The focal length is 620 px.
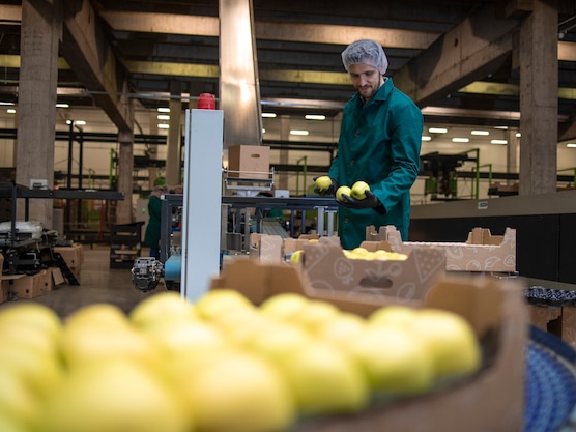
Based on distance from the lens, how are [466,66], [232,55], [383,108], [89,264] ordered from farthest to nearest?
[89,264], [466,66], [232,55], [383,108]

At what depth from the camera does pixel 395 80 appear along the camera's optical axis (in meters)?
13.4

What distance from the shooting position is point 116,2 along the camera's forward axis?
1042 centimetres

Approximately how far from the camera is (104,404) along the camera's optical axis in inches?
17.1

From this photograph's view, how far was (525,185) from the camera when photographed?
8753mm

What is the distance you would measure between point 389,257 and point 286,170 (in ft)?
63.2

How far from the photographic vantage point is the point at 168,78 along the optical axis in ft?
49.4

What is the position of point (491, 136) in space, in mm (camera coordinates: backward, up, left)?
(-24237, 3105, -7923)

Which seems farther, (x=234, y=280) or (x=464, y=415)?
(x=234, y=280)

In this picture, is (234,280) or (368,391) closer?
(368,391)

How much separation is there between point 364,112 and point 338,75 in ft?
36.8

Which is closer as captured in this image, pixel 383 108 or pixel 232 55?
pixel 383 108

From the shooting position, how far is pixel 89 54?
10373mm

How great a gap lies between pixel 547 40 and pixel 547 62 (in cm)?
30

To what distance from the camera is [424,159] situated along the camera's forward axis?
15183mm

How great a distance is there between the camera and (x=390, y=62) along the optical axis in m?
12.7

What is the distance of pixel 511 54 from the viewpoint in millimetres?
9747

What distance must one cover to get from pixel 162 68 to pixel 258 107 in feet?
27.0

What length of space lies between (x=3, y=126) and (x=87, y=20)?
14863 millimetres

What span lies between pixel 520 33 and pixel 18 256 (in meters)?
7.49

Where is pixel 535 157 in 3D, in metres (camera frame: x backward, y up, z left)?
(-8.66, 0.81, -3.43)

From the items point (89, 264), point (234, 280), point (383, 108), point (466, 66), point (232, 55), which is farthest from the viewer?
point (89, 264)

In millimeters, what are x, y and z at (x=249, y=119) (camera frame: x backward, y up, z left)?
(-6043, 939, 379)
